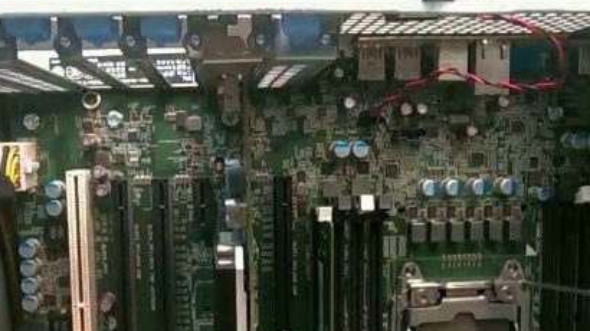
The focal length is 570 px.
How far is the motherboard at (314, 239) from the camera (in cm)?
29.9
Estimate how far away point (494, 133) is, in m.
0.295
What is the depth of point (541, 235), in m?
0.300
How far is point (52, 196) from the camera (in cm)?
28.1
